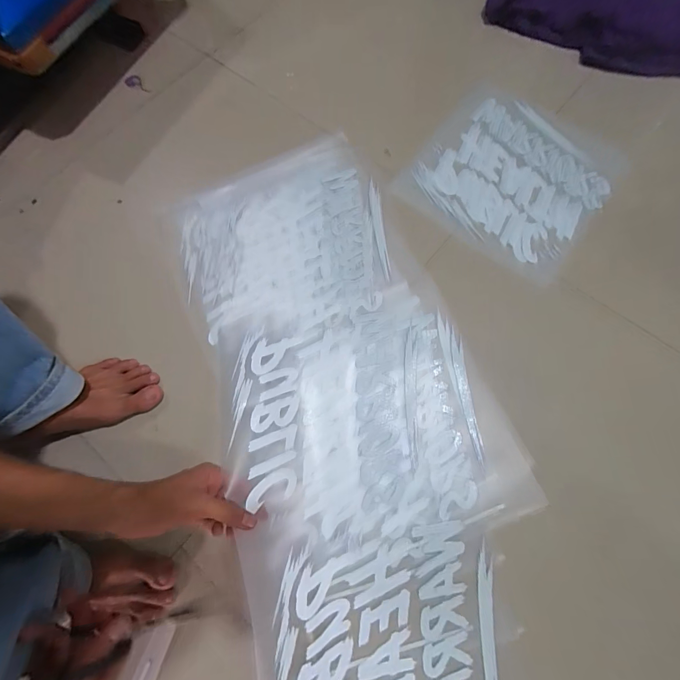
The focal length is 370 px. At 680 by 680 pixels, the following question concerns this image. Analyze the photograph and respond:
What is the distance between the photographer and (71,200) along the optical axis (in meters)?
0.621

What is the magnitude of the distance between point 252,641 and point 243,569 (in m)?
0.072

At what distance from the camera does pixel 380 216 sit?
0.581m

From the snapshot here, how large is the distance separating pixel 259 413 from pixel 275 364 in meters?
0.071

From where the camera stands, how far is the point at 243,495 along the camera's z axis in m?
0.418

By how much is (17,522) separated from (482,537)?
46.7cm

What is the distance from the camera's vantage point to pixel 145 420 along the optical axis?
501 millimetres

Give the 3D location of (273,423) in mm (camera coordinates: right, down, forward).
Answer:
(-83, 105, 459)

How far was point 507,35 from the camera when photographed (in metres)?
0.721

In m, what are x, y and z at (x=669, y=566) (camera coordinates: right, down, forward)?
(0.471, 0.324, 0.523)

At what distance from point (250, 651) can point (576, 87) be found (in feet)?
3.260

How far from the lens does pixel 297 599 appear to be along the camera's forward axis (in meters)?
0.402

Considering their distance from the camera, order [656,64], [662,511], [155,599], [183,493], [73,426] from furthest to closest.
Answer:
1. [656,64]
2. [662,511]
3. [73,426]
4. [155,599]
5. [183,493]

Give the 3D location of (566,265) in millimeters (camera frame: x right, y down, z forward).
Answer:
(335, -110, 540)

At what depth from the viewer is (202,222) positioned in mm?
580

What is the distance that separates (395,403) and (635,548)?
1.396 feet

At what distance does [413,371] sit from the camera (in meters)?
0.497

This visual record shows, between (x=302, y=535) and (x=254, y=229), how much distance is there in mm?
440

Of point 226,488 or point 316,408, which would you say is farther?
point 316,408

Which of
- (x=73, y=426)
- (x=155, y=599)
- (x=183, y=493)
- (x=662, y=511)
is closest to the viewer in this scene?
(x=183, y=493)

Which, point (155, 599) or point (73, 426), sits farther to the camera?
point (73, 426)

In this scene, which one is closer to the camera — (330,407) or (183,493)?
(183,493)

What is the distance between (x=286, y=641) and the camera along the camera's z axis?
15.31 inches
